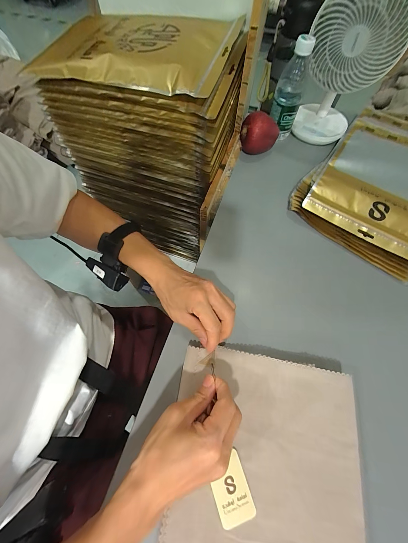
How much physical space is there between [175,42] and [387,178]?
491 mm

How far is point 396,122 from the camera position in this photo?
57.0cm

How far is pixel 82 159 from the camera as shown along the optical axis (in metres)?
0.533

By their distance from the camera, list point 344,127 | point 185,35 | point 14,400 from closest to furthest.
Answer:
1. point 14,400
2. point 185,35
3. point 344,127

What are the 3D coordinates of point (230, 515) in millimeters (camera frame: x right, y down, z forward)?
(30, 269, 244)

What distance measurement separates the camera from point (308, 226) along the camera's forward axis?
0.423 meters

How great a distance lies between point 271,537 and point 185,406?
16.3 centimetres

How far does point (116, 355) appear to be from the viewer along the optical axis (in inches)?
16.41

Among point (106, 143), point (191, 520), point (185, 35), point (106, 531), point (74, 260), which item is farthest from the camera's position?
point (74, 260)

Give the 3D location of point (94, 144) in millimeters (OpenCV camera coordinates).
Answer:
(-241, -279, 487)

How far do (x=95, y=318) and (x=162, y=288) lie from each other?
21.5 centimetres

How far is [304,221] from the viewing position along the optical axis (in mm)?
425

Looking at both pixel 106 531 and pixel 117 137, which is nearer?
pixel 106 531

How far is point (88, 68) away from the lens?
0.371 m

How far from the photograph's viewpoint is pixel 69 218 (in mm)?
336

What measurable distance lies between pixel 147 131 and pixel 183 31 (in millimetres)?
175

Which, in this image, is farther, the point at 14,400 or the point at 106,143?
the point at 106,143

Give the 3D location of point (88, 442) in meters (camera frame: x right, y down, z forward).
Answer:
(-0.176, 0.261, 0.337)

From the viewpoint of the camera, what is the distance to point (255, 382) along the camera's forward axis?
301mm

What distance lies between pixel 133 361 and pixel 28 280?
9.45 inches

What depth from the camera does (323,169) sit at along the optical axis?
0.466m

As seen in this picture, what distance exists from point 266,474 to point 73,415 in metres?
0.280

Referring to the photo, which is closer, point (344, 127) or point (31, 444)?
point (31, 444)
